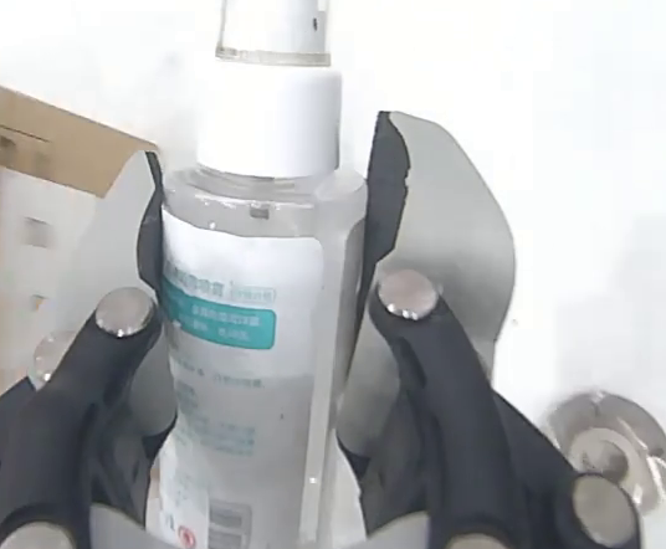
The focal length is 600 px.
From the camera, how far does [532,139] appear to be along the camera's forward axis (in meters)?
0.331

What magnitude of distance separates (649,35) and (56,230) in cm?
34.7

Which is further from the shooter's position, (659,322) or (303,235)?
(659,322)

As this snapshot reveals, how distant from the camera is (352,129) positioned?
37.6 cm

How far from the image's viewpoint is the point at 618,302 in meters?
0.312

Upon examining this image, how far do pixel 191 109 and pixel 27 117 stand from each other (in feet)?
0.431

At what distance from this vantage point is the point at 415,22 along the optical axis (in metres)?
0.361

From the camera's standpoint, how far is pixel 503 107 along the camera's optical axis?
338mm

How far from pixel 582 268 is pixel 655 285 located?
0.034 meters

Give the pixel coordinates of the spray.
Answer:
(231, 344)

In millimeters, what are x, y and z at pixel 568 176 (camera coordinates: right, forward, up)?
(124, 323, 52)

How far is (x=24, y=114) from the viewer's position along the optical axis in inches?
12.67

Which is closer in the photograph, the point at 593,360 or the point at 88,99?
the point at 593,360

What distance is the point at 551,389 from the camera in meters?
0.324

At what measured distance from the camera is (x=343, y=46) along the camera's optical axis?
1.254 feet

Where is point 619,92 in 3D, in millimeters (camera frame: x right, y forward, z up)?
(151, 313, 95)

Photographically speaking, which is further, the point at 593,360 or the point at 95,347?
the point at 593,360

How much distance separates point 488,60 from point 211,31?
21.1 cm
